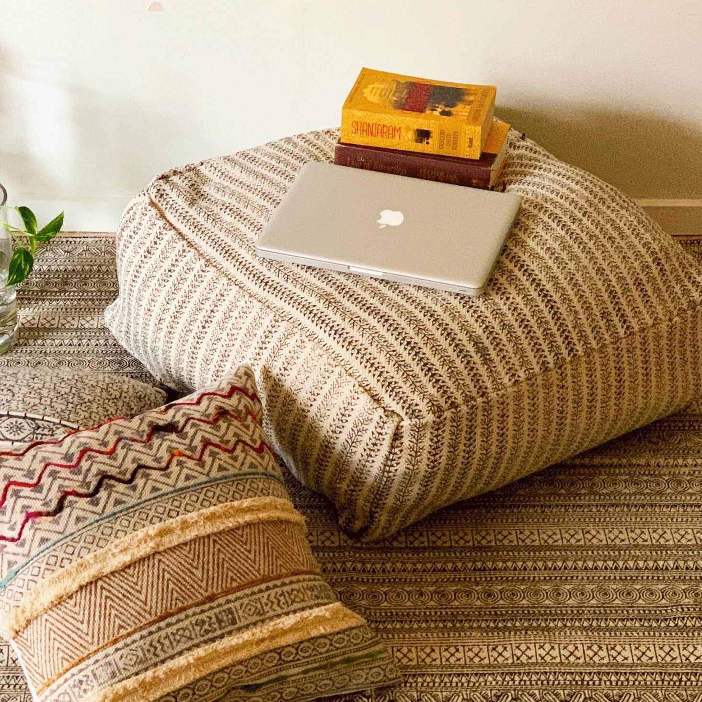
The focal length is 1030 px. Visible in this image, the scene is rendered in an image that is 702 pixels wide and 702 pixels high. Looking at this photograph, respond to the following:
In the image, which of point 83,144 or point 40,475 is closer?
point 40,475

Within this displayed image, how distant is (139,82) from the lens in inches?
69.0

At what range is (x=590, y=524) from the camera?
1.40 m

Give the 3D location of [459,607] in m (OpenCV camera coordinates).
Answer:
(0.14, 0.32, 1.29)

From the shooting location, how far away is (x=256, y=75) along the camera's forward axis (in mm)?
1759

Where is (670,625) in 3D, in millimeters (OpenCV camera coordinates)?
(400, 343, 1283)

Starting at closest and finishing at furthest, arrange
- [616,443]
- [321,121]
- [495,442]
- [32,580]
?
1. [32,580]
2. [495,442]
3. [616,443]
4. [321,121]

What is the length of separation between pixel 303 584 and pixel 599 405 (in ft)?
1.62

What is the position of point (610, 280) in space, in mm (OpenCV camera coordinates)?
(345, -93, 1372)

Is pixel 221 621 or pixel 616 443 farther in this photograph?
pixel 616 443

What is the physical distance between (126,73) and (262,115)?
242 millimetres

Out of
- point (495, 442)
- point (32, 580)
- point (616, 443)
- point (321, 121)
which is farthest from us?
point (321, 121)

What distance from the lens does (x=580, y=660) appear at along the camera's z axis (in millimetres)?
1234

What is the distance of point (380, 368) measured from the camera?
1225 millimetres

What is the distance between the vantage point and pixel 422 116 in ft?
4.85

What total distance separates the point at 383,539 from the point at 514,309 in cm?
35

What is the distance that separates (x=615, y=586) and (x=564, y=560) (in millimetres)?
73

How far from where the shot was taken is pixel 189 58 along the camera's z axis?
173cm

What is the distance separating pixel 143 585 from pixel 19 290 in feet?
2.98

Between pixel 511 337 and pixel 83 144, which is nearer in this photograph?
pixel 511 337

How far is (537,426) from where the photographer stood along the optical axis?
4.32 ft

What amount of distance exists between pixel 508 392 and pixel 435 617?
296 millimetres

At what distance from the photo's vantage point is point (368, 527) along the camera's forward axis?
4.35 feet
